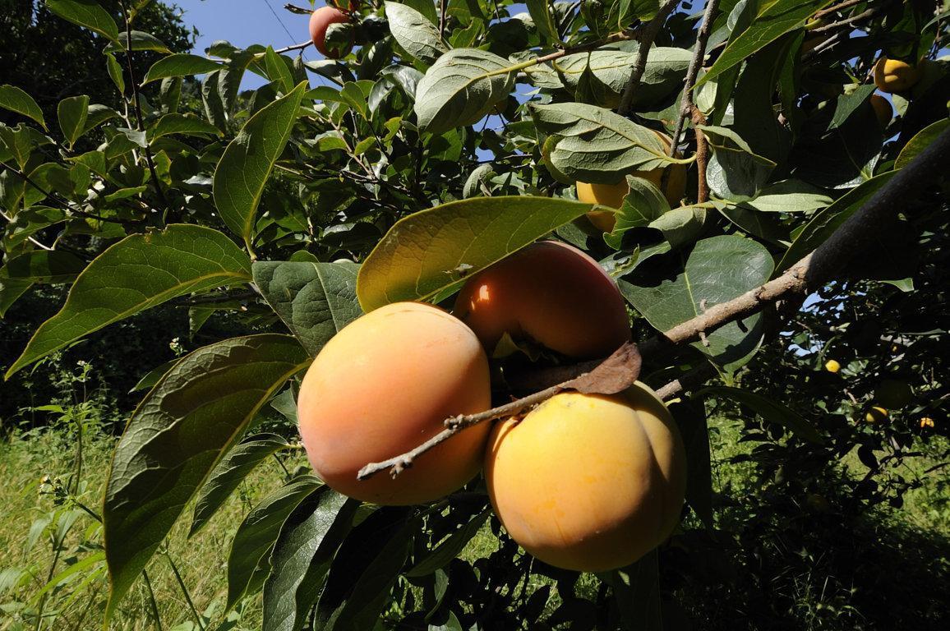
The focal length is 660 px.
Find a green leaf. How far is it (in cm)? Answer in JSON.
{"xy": [185, 443], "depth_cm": 24.7}
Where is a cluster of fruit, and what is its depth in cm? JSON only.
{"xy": [528, 458], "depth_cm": 23.1}
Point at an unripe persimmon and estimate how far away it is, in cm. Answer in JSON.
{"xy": [394, 403], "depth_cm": 23.0}
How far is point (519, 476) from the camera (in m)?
0.233
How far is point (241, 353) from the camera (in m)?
0.264
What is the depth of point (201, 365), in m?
0.251
